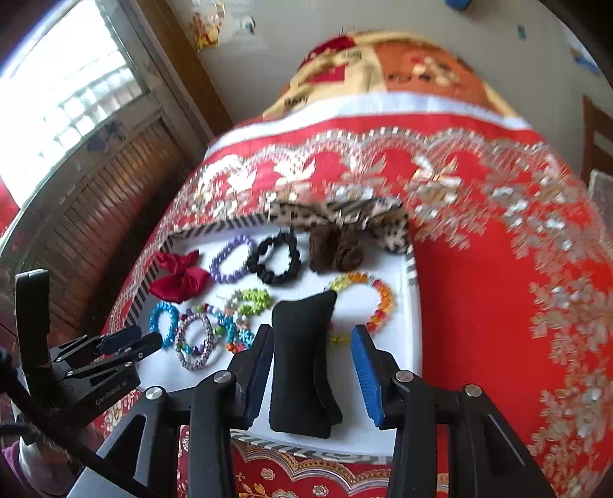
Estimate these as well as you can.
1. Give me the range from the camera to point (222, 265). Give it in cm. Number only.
29
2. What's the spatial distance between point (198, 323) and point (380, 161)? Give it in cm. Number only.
32
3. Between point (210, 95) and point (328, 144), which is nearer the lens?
point (328, 144)
